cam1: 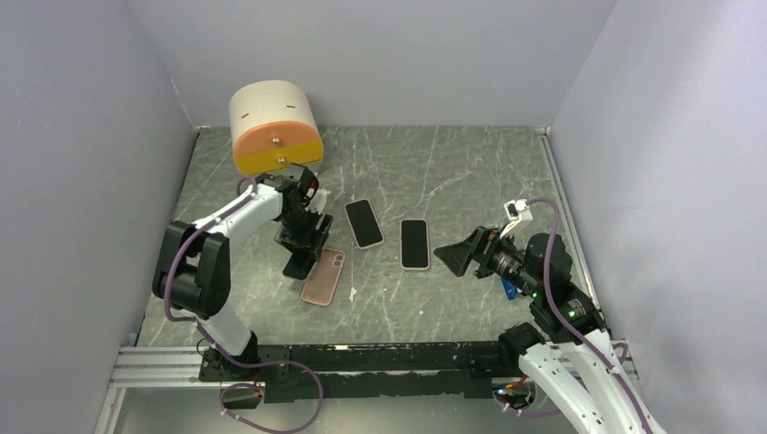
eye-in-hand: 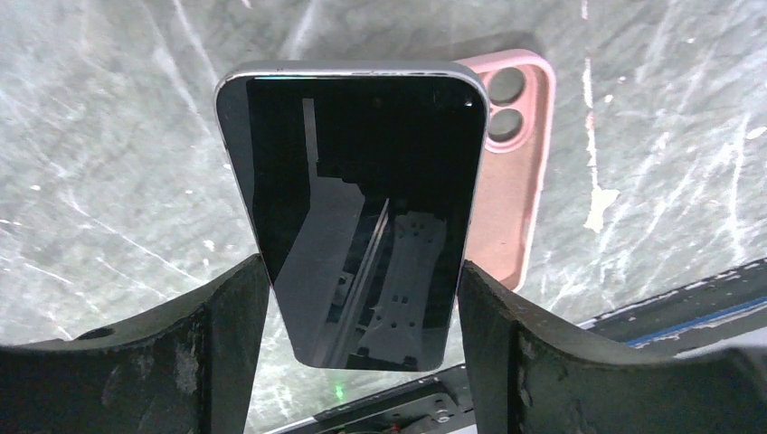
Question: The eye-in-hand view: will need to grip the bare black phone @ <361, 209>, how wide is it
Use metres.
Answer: 0.069

